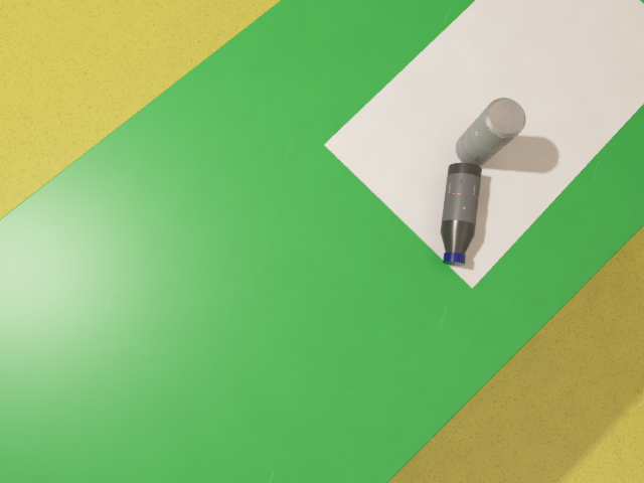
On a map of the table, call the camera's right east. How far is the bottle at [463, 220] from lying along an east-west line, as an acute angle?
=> 81 deg.
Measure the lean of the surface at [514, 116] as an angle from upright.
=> 90 deg.
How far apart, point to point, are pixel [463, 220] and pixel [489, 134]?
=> 122 mm.
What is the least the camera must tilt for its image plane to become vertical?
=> 79 deg.
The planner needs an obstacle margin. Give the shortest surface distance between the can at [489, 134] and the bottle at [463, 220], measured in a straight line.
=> 11 mm.
